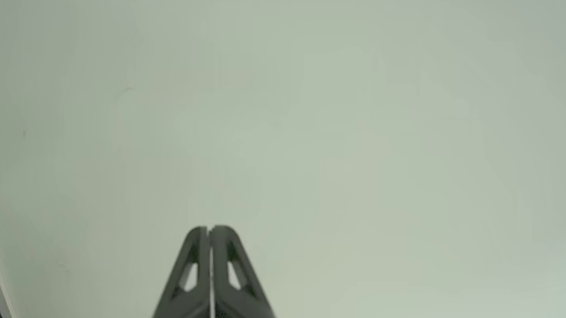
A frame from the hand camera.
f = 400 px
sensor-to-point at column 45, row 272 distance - 27.9 inches
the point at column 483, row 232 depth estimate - 32.6 inches
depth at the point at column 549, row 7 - 26.0 inches
